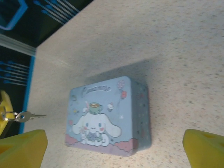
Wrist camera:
Operator: Sighting down the gripper, is the cartoon tin near (105, 116) within 4 centimetres of that line?
Robot: No.
Operator: Please estimate how far the cartoon tin near (105, 116) lies ahead of the gripper tips along its pointing axis. In cm, please.
Robot: 12.8 centimetres.
